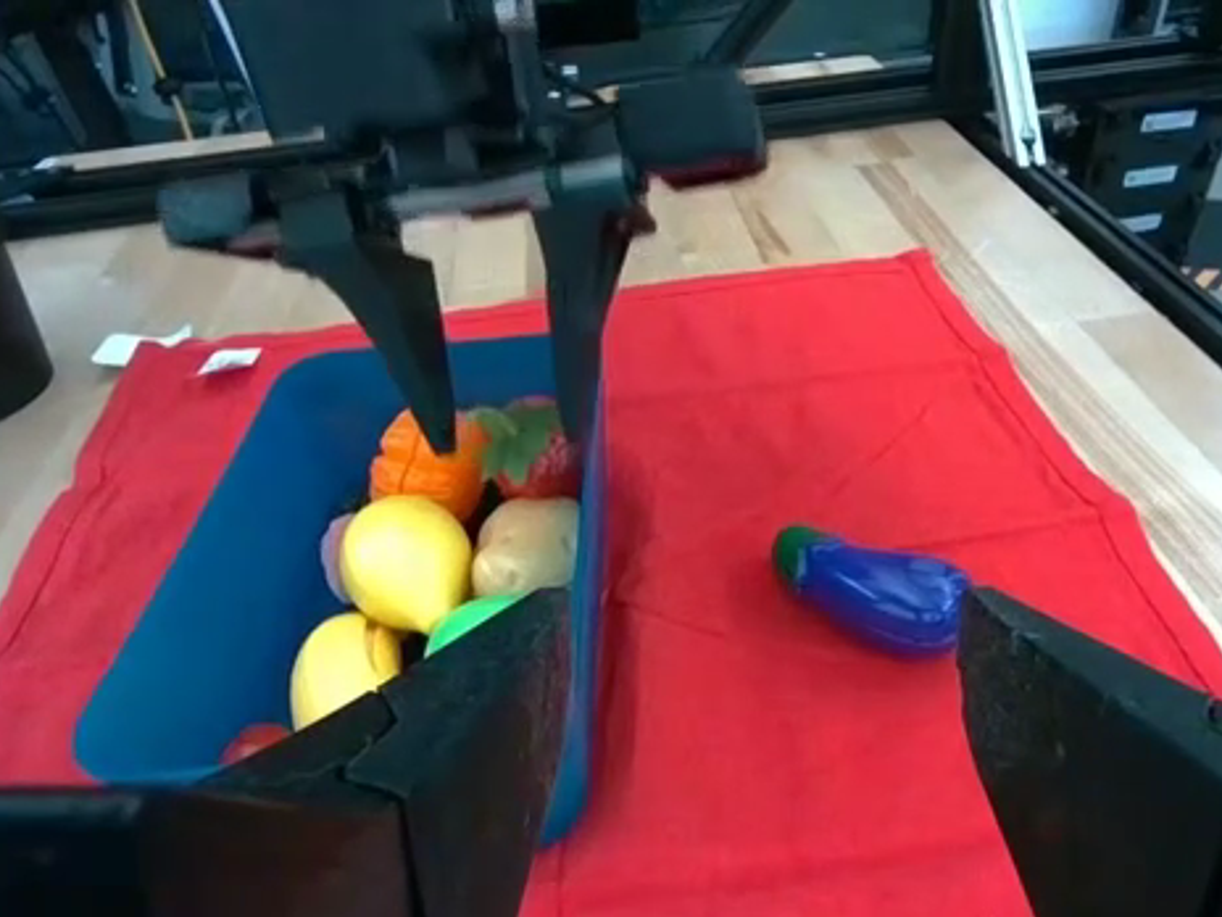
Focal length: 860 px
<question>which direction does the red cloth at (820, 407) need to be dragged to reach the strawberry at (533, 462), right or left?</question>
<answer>Left.</answer>
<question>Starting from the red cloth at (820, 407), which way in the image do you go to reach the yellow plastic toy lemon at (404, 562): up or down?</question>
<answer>Down.</answer>
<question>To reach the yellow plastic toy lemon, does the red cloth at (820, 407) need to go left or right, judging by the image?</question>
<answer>Left.</answer>
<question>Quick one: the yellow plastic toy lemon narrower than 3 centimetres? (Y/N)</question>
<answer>N.</answer>
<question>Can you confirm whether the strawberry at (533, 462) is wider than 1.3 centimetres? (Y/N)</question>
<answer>Y.</answer>
